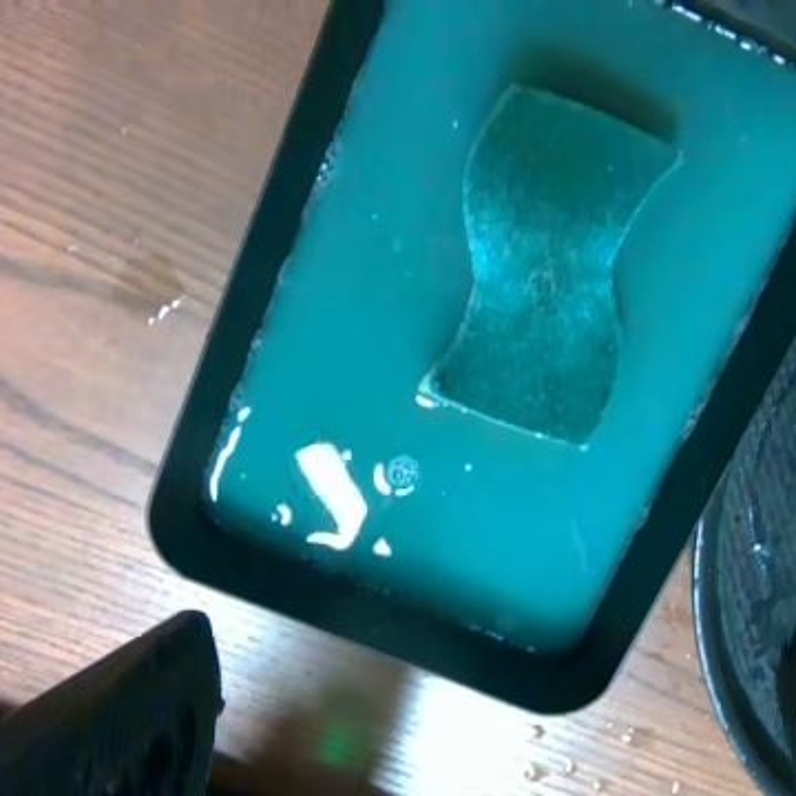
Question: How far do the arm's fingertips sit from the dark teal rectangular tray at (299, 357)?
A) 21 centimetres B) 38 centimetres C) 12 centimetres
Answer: A)

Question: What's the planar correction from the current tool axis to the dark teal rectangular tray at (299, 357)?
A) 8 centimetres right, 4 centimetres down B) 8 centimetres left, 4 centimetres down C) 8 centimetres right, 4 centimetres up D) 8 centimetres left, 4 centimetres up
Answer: B)

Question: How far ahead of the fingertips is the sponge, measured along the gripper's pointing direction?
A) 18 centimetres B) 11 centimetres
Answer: A)

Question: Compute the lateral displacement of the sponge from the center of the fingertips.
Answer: 2 centimetres right.

